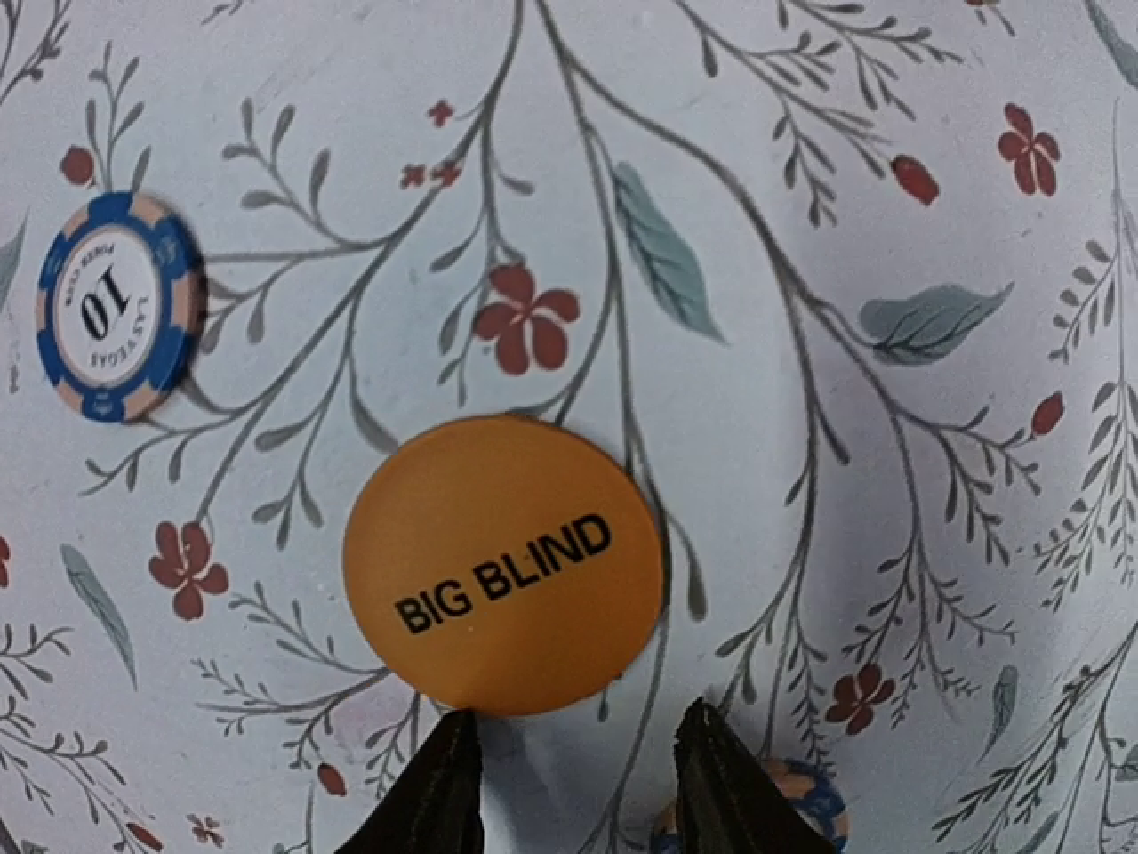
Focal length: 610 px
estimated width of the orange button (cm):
4.8
